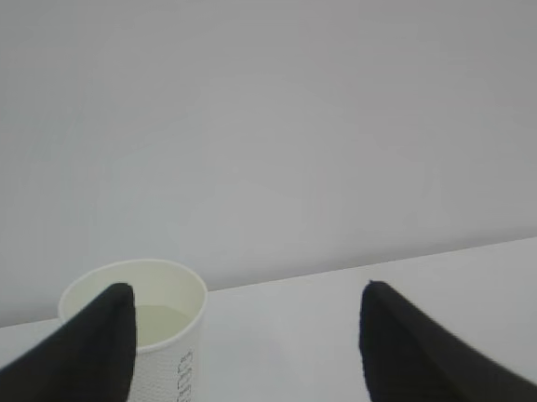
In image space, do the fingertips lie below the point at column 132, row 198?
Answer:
Yes.
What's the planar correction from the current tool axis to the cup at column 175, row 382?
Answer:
To center the cup at column 175, row 382 on the tool axis, the gripper moves 3.8 cm left and 11.7 cm down.
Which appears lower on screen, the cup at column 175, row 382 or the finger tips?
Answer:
The cup at column 175, row 382 is lower in the photo.
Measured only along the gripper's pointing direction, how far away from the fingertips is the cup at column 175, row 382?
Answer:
Moving straight along its axis, the tool tip reaches the level of the cup at column 175, row 382 after 10.1 cm.
